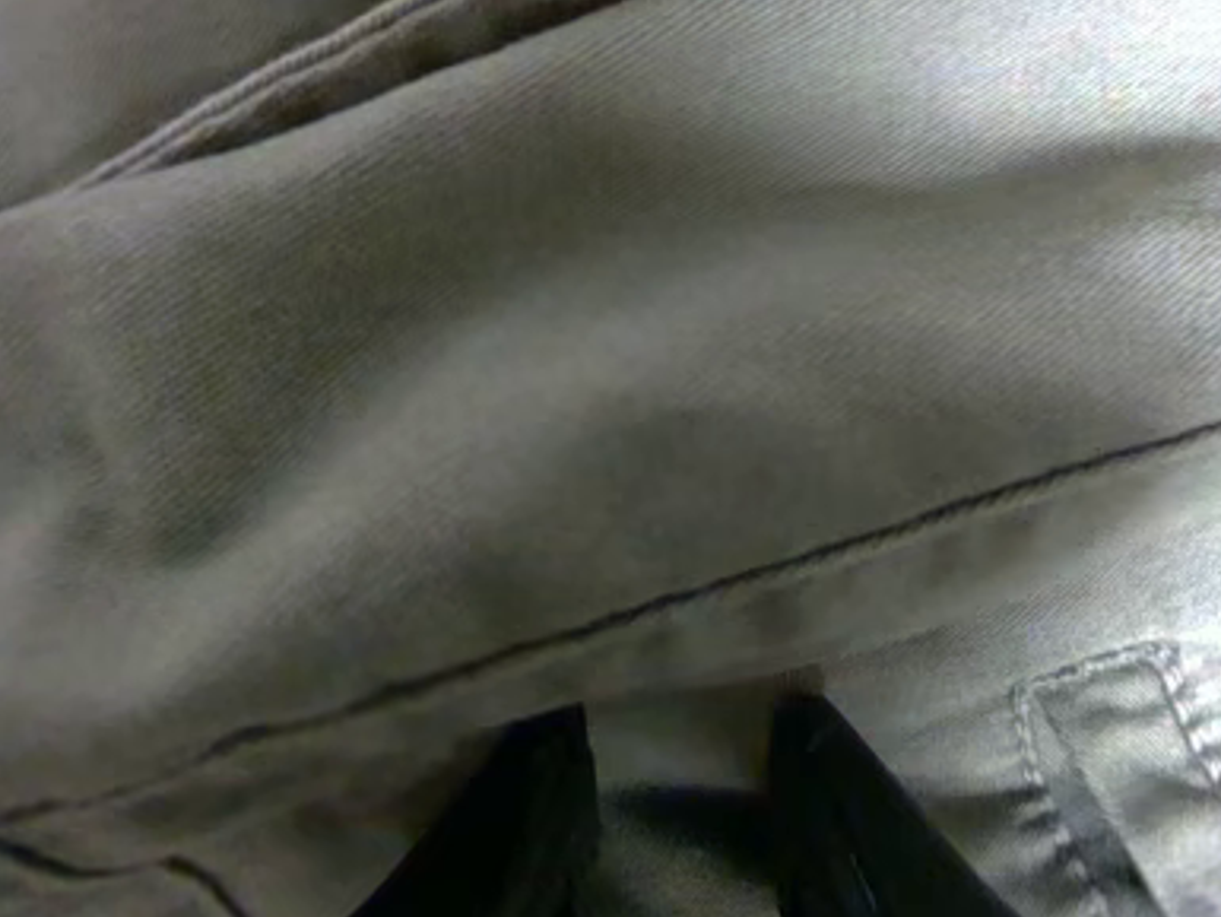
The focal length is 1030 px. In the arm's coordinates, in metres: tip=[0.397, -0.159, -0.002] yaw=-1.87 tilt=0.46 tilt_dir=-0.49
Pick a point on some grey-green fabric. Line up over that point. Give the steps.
Grey-green fabric: pixel (661, 268)
Going straight down, the gripper lands at: (668, 749)
Gap right in the image ≈ -0.002 m
Gap up in the image ≈ 0.043 m
Image right, in the arm's axes = (cos(yaw), sin(yaw)) = (cos(-1.87), sin(-1.87)) = (-0.295, -0.956)
Image up, in the arm's axes = (-sin(yaw), cos(yaw)) = (0.956, -0.295)
Move = gap right × image right + gap up × image up = -0.002 × (-0.295, -0.956) + 0.043 × (0.956, -0.295) = (0.042, -0.011) m
Goal = tip + move = (0.397, -0.159) + (0.042, -0.011) = (0.439, -0.170) m
Distance to move = √(0.042² + (-0.011)²) = 0.043 m
Lined up before the move (within 0.02 m)? 0.043 ≥ 0.02, so no
